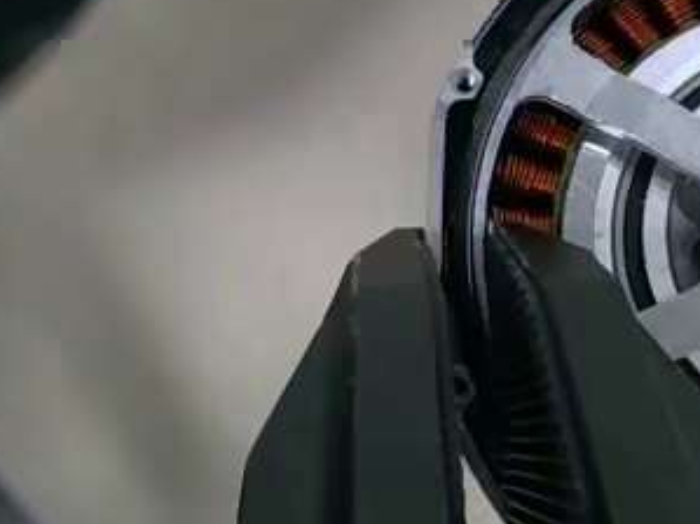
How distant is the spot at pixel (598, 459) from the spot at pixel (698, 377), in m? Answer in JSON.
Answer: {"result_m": 0.035}
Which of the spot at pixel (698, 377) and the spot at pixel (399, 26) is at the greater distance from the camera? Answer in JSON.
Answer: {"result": "spot at pixel (399, 26)"}
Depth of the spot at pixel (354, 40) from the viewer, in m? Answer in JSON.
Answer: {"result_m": 0.143}
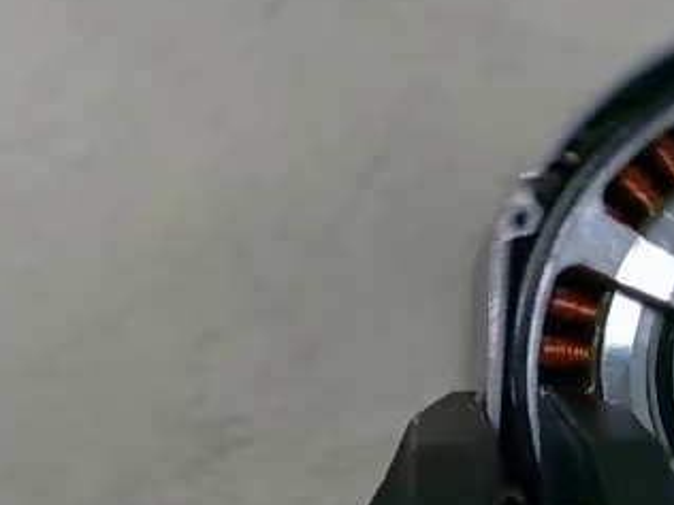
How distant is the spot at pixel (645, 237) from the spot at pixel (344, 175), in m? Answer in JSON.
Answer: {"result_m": 0.042}
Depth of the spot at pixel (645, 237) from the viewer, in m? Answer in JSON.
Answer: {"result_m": 0.096}
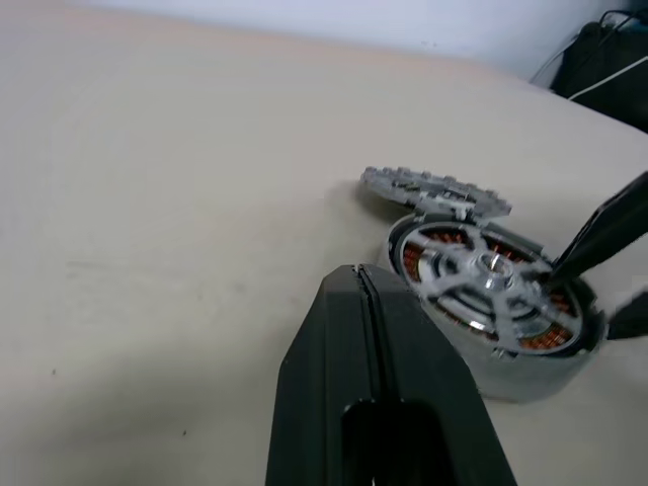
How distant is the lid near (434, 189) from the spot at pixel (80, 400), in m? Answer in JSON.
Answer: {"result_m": 0.193}
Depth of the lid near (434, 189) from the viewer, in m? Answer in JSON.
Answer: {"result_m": 0.229}
